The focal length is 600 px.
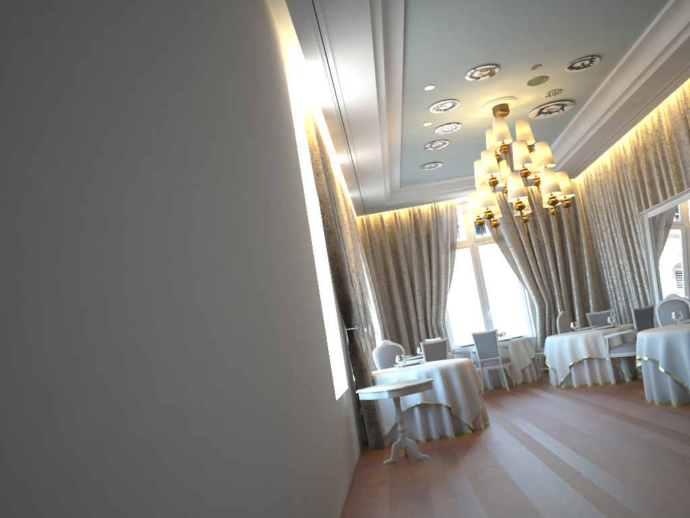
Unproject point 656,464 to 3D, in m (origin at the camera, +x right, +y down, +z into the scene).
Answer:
(2.36, 1.56, 4.53)

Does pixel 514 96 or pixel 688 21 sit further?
pixel 514 96

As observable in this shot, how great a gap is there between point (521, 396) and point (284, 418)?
7361 millimetres

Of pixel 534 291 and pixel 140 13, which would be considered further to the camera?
pixel 534 291

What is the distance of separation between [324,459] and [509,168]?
19.9ft

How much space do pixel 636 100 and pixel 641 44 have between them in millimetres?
1532

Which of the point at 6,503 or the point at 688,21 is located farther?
the point at 688,21

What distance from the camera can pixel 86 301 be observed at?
4.21 feet

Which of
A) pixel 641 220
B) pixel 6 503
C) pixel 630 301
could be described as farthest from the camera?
pixel 630 301

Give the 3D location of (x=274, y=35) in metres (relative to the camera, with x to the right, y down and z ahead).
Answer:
(-0.65, -2.08, 5.55)

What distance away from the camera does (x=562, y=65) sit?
25.2ft

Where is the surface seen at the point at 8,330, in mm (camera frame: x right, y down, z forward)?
(-568, 120, 1009)

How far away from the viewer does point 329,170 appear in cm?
782

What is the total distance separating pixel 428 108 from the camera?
8.43 meters

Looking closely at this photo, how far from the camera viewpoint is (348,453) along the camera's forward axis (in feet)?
19.0

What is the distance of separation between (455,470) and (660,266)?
6.10 metres

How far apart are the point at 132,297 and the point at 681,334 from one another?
6.79 m

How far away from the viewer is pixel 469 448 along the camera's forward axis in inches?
244

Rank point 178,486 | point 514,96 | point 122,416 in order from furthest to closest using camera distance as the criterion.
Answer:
point 514,96, point 178,486, point 122,416

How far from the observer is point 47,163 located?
4.01 ft

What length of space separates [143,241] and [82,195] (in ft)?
1.05

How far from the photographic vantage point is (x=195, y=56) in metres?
2.55

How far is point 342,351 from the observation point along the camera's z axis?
696 centimetres
